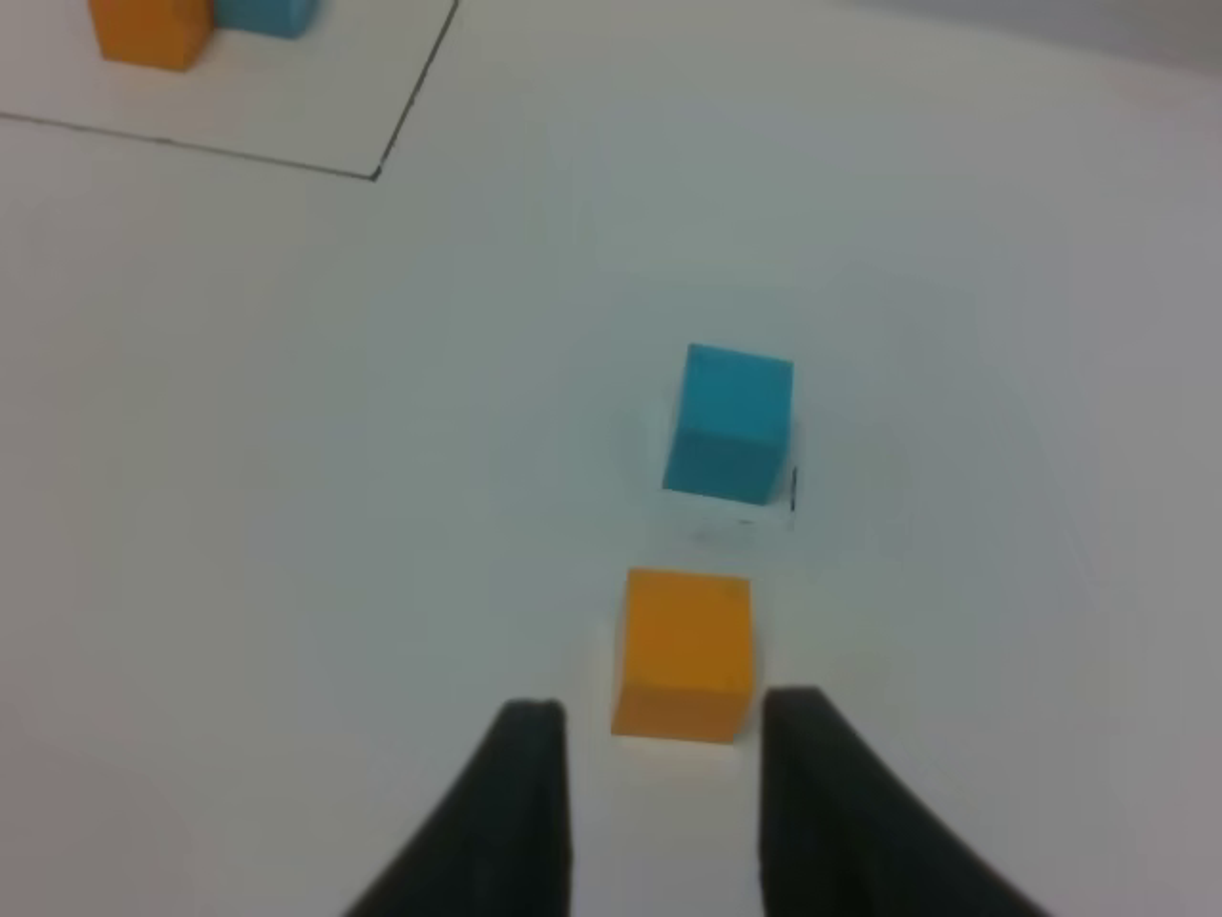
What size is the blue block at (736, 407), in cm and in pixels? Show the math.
Real span: about 5.4 cm
Edge pixels: (720, 497), (747, 354)
Span in the image = sqrt((747 - 720)^2 + (497 - 354)^2) = 146 px
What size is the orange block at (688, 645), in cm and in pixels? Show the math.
Real span: about 5.4 cm
Edge pixels: (679, 741), (696, 573)
Span in the image = sqrt((696 - 679)^2 + (741 - 573)^2) = 169 px
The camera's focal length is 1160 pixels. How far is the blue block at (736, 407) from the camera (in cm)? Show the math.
Depth = focal length * real span / span in the image = 1160 * 5.4 / 146 = 42.9 cm
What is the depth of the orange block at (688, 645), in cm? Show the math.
Depth = focal length * real span / span in the image = 1160 * 5.4 / 169 = 37.1 cm
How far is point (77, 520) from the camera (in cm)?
40.1
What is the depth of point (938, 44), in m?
0.663
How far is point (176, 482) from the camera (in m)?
0.416
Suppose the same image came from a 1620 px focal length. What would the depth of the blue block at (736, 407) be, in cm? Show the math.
Depth = focal length * real span / span in the image = 1620 * 5.4 / 146 = 59.9 cm
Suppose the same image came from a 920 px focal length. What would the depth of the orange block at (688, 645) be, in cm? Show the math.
Depth = focal length * real span / span in the image = 920 * 5.4 / 169 = 29.4 cm
